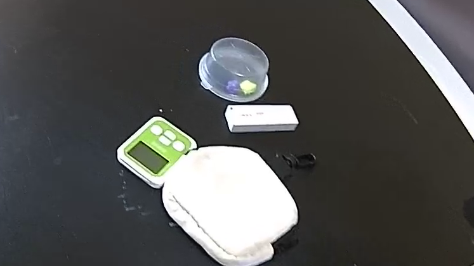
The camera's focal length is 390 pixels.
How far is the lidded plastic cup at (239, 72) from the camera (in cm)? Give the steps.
Actual size ≈ 6.0 cm
Opposite edges: (204, 54), (267, 86)
Apparent size = sqrt((267 - 204)^2 + (86 - 54)^2) = 71 px
Distance = focal length * actual size / apparent size = 390 * 6.0 / 71 = 33.0 cm
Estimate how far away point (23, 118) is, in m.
0.260
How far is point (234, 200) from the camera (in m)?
0.244
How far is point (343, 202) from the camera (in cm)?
28.5
